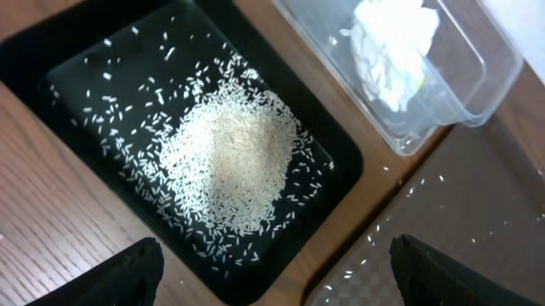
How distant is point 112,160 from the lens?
23.8cm

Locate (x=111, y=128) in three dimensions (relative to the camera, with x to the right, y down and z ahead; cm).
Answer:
(-14.3, -2.2, 24.2)

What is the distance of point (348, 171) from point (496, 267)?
26.3cm

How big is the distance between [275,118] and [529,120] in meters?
0.436

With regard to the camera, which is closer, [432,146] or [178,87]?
[178,87]

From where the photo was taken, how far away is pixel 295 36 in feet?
1.056

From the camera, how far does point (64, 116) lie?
0.759 feet

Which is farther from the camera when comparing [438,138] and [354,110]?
[438,138]

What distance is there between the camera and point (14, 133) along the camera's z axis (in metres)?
0.221

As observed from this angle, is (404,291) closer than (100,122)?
Yes

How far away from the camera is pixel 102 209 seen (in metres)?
0.232

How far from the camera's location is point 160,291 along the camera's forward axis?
236 mm

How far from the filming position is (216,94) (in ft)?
0.911

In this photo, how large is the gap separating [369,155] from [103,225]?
0.280 m

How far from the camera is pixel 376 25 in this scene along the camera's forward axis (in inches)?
9.76

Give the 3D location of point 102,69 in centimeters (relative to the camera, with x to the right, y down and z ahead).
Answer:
(-15.5, -7.6, 24.8)

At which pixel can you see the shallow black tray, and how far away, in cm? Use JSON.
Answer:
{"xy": [69, 59], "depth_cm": 24.0}

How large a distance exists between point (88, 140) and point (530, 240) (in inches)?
22.14
